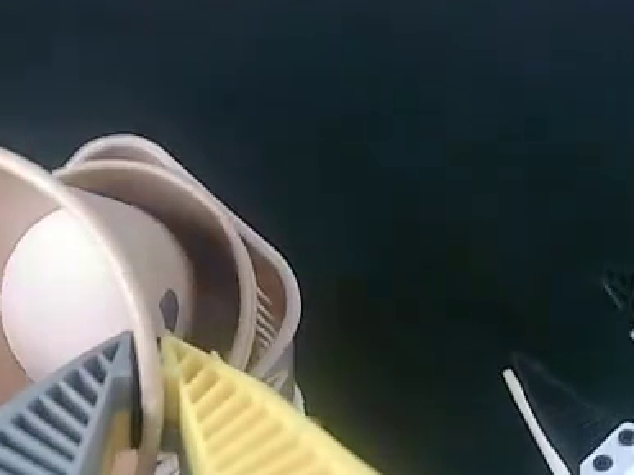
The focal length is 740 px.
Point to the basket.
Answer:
[277,303]

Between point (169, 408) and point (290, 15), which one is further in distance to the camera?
point (290, 15)

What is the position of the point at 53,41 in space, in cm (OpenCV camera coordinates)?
(-14.8, -11.1, 40.3)

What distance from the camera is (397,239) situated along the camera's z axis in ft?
1.158

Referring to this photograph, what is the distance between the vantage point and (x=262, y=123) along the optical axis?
1.240ft

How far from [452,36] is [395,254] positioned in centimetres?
12.2

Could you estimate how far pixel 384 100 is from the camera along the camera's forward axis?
1.244 ft

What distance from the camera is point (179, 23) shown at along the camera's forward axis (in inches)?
15.85

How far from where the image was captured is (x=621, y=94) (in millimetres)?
374

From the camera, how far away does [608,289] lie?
34.3 cm

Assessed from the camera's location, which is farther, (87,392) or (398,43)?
(398,43)

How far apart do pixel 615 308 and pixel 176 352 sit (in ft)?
0.863

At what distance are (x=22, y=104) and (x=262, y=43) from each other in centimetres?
13.6

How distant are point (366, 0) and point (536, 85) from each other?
9.8 centimetres

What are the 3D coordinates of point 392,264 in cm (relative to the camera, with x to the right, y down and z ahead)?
(3.4, 1.2, 34.9)

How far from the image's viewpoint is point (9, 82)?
395 millimetres

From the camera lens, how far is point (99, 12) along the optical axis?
16.09 inches
